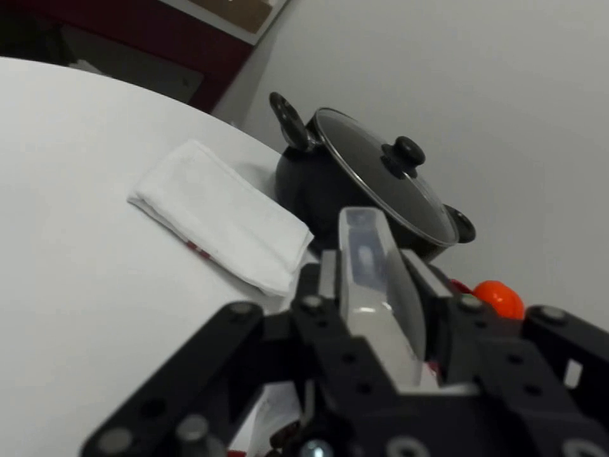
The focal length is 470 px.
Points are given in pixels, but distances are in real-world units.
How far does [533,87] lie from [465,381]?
846mm

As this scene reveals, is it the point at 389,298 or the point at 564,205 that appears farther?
the point at 564,205

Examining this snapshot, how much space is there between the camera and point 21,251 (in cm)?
30.8

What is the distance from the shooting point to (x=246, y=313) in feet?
0.386

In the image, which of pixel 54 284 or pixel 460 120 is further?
pixel 460 120

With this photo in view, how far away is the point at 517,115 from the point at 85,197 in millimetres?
745

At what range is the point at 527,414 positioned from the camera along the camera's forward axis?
86 mm

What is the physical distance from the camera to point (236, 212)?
0.468 metres

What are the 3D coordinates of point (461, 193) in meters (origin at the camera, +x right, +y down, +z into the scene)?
(0.299, -0.067, 0.907)

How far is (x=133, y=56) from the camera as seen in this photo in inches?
40.00

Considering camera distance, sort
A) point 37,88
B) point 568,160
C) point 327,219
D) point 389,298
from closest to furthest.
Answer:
point 389,298 → point 37,88 → point 327,219 → point 568,160

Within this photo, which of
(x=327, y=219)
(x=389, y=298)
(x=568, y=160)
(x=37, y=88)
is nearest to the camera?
(x=389, y=298)

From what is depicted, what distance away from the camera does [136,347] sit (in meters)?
0.317

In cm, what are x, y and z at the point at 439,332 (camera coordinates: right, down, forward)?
(4.0, 3.1, 14.0)

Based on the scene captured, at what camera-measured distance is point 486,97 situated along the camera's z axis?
0.876 m

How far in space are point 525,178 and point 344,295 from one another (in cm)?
78.0

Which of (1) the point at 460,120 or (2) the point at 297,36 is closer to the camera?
(1) the point at 460,120

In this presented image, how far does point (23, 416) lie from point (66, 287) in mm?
93

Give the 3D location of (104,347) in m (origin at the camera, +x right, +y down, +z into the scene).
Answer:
(-0.132, 0.079, 0.301)

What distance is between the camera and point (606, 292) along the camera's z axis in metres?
0.764

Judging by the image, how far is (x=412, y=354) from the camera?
0.147 metres

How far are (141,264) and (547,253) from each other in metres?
0.706

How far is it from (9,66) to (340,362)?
0.469 metres
